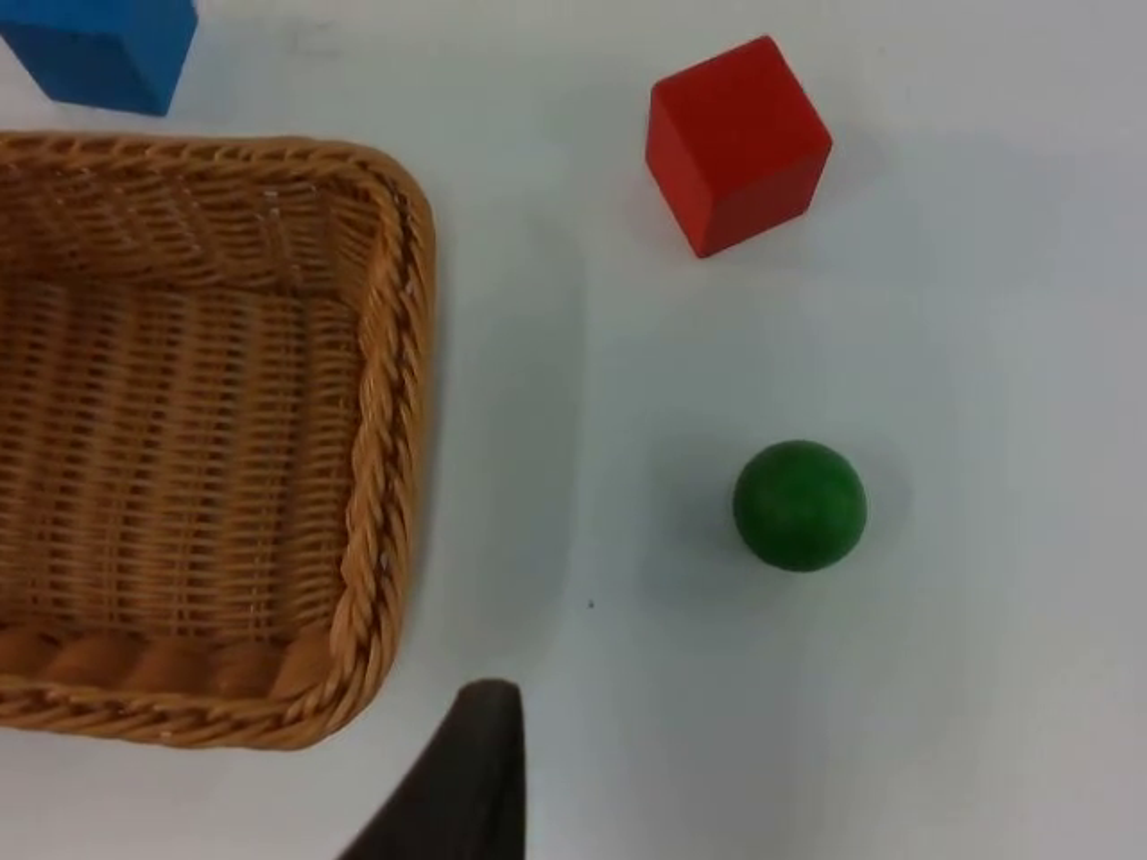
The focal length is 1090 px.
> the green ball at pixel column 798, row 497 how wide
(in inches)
1.7 inches.
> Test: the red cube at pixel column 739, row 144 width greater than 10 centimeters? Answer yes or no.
No.
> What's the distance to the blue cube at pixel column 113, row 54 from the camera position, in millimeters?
411 millimeters.
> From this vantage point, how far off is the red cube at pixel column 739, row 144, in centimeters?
38.2 centimeters.
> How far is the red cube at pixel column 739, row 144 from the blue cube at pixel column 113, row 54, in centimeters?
23.4 centimeters.
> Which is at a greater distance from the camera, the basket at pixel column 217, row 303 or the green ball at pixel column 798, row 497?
The basket.
